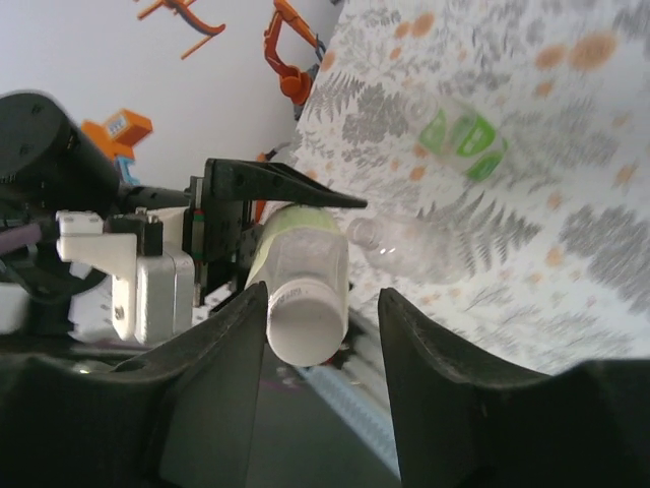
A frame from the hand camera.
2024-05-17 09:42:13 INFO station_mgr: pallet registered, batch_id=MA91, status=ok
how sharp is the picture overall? a bit soft and blurry
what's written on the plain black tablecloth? the cloth isn't black, it's white with grey and orange leaf prints
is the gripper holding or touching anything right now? there's a clear plastic bottle with a pale green label between the fingers, and it looks like it's being held or about to be gripped.
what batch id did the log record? the log recorded batch id MA91.
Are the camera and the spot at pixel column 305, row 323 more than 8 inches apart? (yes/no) No.
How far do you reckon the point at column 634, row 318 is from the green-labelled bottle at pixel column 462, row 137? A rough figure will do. 9 inches.
